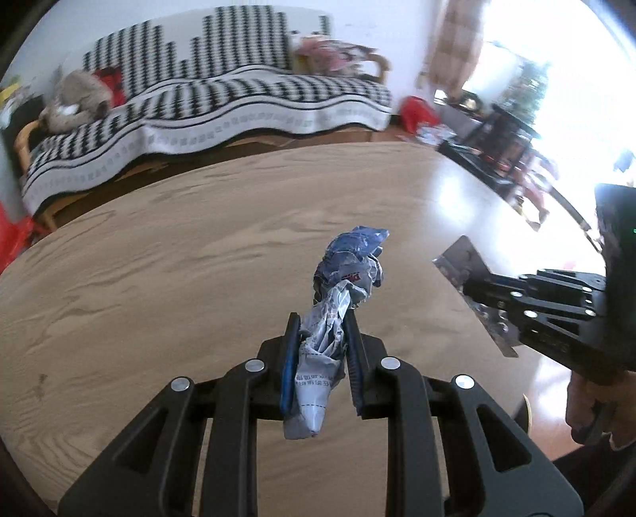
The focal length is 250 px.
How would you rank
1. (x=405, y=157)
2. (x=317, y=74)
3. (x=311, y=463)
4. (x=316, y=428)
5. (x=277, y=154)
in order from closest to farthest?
(x=316, y=428)
(x=311, y=463)
(x=277, y=154)
(x=405, y=157)
(x=317, y=74)

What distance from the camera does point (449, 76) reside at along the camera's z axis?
1580 millimetres

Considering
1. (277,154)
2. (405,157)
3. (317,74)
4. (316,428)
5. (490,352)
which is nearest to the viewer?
(316,428)

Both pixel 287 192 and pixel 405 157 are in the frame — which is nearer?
pixel 287 192

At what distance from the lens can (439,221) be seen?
35.0 centimetres

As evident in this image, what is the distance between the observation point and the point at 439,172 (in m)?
0.471

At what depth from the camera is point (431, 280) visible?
270mm

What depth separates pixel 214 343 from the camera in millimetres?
195

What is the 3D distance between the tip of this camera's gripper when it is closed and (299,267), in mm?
134

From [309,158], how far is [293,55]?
3.612ft

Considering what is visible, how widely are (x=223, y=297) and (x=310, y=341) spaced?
15.8cm

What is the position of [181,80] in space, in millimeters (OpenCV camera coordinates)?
(-673, -875, 819)

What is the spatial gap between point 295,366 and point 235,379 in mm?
25

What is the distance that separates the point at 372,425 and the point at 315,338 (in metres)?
0.133

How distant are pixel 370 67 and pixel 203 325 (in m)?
1.323

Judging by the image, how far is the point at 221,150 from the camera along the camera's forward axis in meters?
0.773

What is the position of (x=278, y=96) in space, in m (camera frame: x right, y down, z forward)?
(-0.146, -0.584, 0.736)

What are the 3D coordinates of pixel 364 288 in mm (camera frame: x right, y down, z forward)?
(25, 17, 130)

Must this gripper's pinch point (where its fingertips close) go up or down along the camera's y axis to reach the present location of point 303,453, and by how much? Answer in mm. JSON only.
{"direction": "down", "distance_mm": 117}

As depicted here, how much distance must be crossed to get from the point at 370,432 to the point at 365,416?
0.444 ft

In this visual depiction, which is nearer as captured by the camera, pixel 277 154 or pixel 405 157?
pixel 277 154

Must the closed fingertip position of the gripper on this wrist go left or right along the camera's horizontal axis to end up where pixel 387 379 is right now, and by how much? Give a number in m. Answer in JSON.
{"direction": "right", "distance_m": 0.023}

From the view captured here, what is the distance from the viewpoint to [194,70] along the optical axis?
0.825 m

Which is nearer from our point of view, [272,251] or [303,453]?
[303,453]

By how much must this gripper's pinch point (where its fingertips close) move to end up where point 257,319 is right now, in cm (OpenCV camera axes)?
(-5.6, 2.2, 8.6)

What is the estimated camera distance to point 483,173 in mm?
1003

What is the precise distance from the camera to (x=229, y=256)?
10.20 inches
